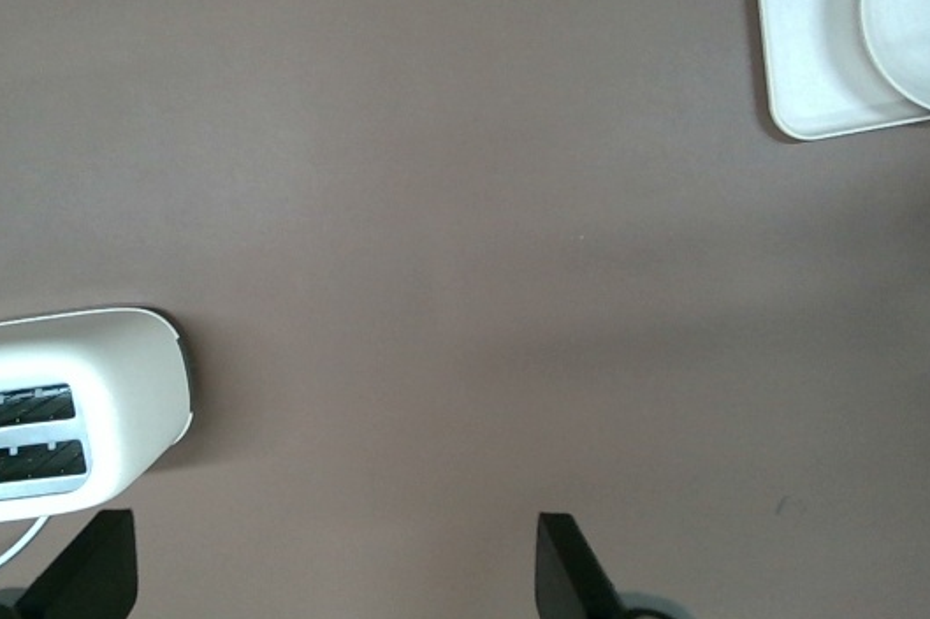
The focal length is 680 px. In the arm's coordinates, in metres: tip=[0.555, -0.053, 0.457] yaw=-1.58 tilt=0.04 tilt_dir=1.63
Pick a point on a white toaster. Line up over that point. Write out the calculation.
White toaster: pixel (6, 438)
Where the gripper would land: (389, 317)
Offset right in the image ≈ -0.287 m
Offset up in the image ≈ -0.071 m
Image right, in the arm's axes = (cos(yaw), sin(yaw)) = (cos(-1.58), sin(-1.58)) = (-0.009, -1.000)
Image up, in the arm's axes = (-sin(yaw), cos(yaw)) = (1.000, -0.009)
Move = offset right × image right + offset up × image up = -0.287 × (-0.009, -1.000) + (-0.071) × (1.000, -0.009) = (-0.068, 0.288) m
Goal = tip + move = (0.555, -0.053) + (-0.068, 0.288) = (0.487, 0.235) m
Length of the move = √((-0.068)² + 0.288²) = 0.296 m
Lined up before the move (within 0.02 m)? 0.296 ≥ 0.02, so no
